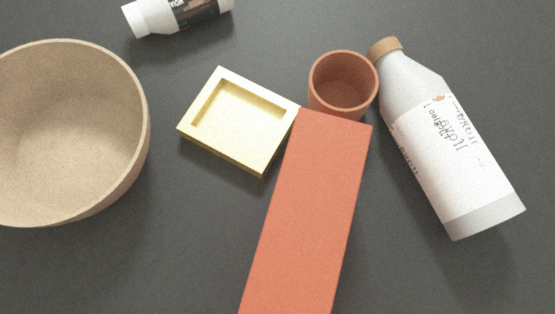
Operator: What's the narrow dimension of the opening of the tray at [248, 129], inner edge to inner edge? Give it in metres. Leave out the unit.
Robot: 0.053
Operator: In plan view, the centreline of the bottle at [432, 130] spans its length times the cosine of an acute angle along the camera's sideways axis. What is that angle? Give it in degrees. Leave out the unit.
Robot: 66
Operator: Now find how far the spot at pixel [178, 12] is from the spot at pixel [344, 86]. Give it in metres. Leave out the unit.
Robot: 0.165
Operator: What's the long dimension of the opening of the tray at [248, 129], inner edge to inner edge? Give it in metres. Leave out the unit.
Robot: 0.067
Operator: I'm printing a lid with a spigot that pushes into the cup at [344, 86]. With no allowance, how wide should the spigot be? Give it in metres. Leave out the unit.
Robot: 0.052
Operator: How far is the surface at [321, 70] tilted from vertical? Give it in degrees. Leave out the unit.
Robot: 3
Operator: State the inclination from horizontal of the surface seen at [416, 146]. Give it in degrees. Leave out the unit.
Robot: 61
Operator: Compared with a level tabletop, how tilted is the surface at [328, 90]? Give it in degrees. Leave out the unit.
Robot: 0
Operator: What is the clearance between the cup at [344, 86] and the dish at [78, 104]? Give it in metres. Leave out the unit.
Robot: 0.128
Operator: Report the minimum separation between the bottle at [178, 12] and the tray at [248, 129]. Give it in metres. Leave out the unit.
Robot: 0.053
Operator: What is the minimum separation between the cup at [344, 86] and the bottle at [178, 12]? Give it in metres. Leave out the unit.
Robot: 0.108
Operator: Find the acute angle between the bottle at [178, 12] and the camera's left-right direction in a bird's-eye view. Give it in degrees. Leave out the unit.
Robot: 27
